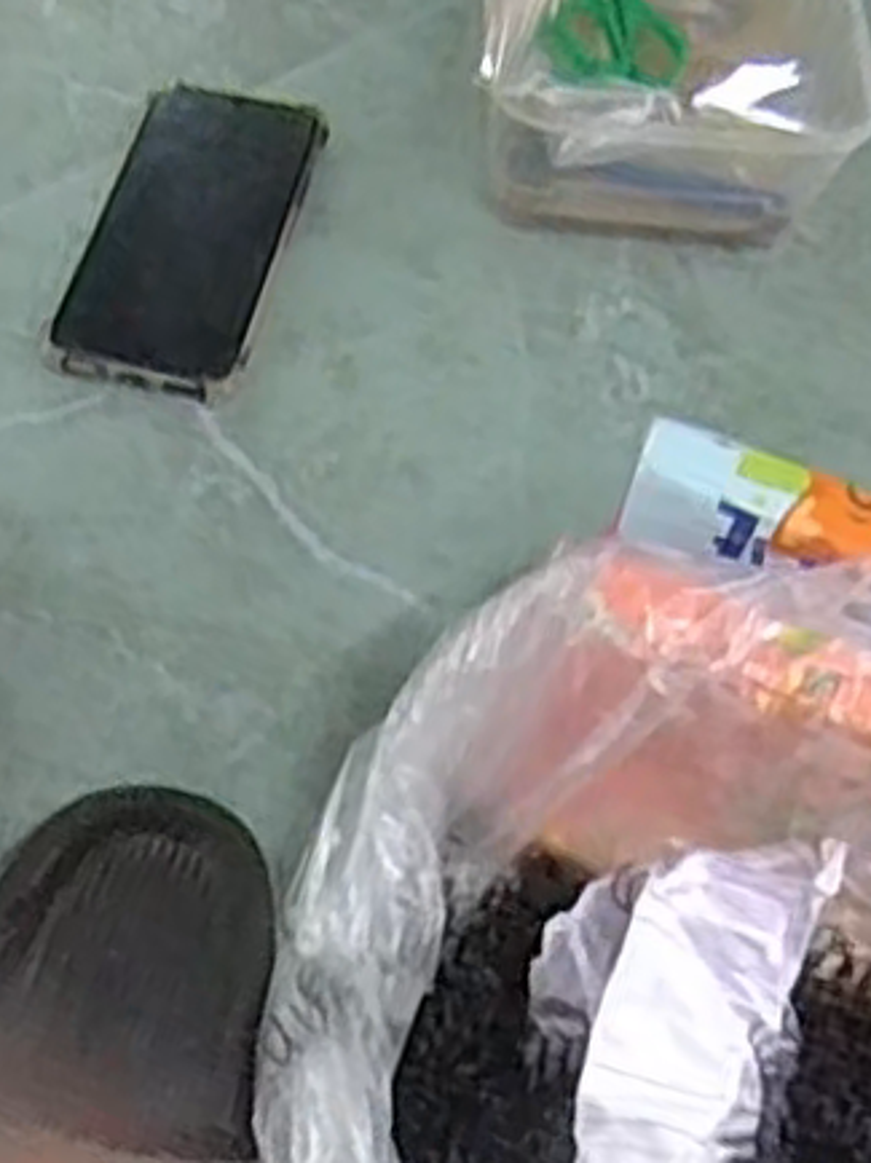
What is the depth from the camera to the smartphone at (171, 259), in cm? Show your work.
Edges: (243, 94), (131, 385)
True span parallel to the image plane: about 13.1 cm
Apparent span = sqrt((243 - 131)^2 + (385 - 94)^2) = 312 px
Focal length: about 1540 px
Depth = focal length * true span / apparent span = 1540 * 13.1 / 312 = 64.7 cm
